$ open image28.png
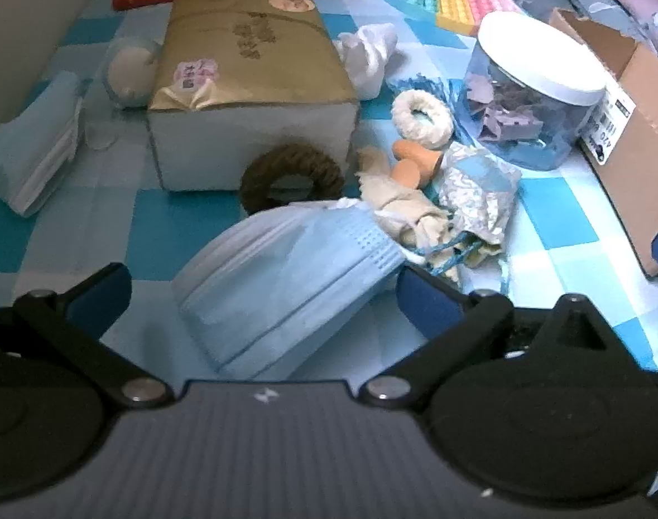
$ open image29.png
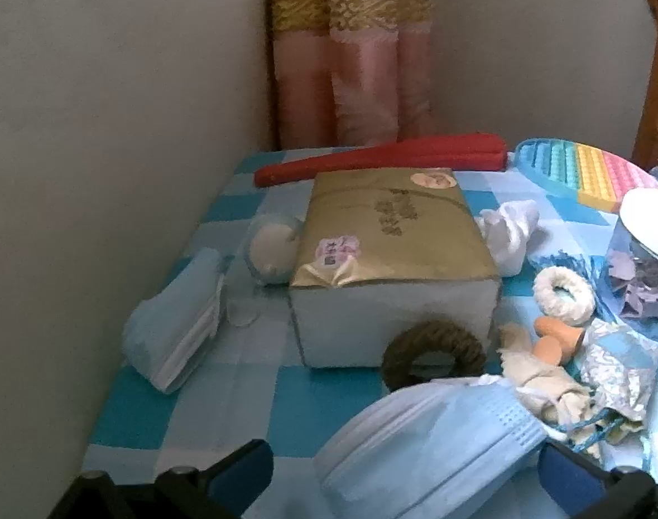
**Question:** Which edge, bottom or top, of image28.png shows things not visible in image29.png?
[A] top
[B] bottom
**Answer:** B

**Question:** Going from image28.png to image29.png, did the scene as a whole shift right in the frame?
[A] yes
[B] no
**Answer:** A

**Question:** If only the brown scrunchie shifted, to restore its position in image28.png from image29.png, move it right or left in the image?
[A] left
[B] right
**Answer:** A

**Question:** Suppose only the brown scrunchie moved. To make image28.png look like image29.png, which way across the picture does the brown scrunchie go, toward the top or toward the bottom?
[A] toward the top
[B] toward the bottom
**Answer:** B

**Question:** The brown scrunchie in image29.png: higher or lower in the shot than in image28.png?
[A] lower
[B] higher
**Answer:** A

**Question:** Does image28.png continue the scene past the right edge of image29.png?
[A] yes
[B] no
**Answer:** A

